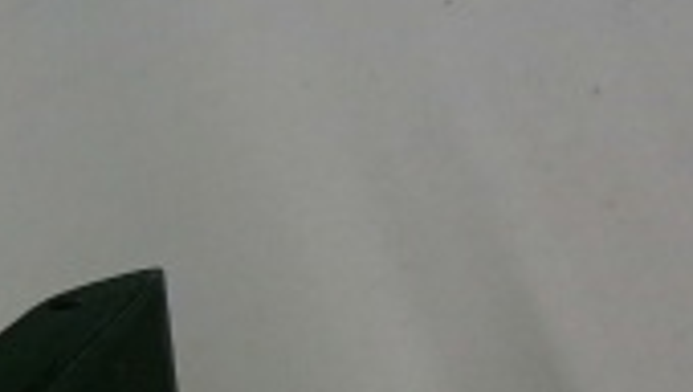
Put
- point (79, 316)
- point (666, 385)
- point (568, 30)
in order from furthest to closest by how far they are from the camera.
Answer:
point (568, 30), point (666, 385), point (79, 316)

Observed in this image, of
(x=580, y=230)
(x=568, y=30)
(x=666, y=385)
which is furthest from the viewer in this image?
(x=568, y=30)

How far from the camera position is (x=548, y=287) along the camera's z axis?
23.0cm

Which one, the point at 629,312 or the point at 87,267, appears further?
the point at 87,267

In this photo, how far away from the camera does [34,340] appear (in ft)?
0.272

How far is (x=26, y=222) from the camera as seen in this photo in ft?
0.899

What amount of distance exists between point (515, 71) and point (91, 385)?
0.198 m

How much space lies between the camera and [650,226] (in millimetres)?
230

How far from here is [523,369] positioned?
0.734ft

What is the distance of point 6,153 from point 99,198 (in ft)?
0.116

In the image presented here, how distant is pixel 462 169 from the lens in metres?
0.249

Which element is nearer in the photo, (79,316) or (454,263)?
(79,316)

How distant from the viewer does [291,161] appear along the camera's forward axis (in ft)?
0.860

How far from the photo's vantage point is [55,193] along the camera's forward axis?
0.276 metres

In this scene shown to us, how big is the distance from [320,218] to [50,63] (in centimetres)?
10.3

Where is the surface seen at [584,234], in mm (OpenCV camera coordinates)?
(65, 10, 234)

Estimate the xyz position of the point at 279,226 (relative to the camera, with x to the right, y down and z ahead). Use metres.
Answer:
(-0.018, 0.009, 0.255)

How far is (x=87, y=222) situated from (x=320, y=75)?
3.12 inches

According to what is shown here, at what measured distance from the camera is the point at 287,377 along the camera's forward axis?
0.238 m

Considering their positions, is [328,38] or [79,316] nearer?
[79,316]

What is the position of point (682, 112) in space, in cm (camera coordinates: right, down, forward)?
(9.5, -2.4, 24.1)

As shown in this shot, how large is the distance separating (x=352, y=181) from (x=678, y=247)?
0.092 meters

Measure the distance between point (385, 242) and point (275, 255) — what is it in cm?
3.1
